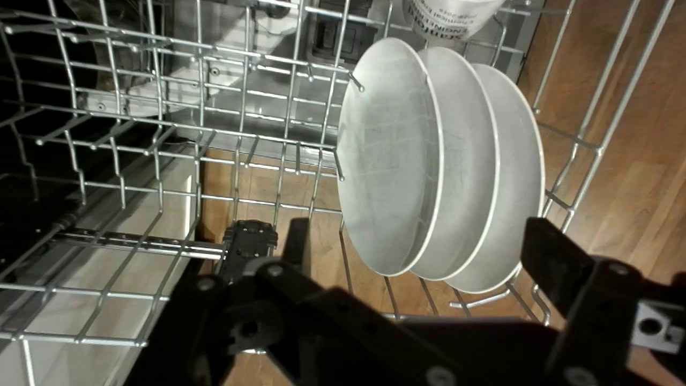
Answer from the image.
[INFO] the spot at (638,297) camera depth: 9.9cm
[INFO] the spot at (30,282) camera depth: 35.6cm
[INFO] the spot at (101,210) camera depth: 48.0cm
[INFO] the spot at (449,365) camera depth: 7.1cm
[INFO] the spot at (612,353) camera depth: 7.5cm
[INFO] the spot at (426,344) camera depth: 7.6cm
